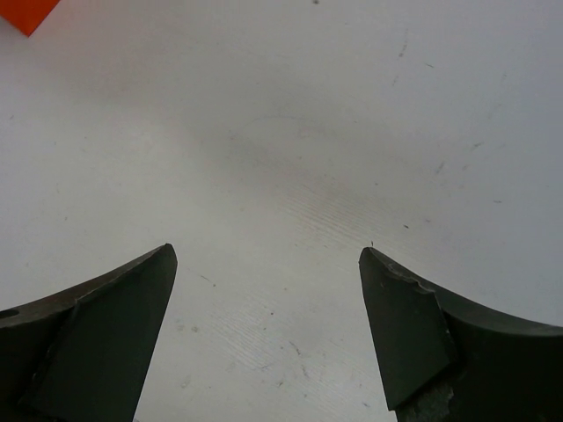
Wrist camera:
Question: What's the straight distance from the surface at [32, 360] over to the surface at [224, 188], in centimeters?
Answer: 31 centimeters.

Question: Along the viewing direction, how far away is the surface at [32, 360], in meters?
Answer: 0.07 meters.

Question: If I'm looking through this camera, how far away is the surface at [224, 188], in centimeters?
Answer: 36 centimeters.

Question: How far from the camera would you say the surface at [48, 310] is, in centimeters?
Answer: 8 centimeters.

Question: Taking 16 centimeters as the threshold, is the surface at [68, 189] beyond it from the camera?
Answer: Yep.

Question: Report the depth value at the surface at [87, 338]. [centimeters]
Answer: 8 centimeters.

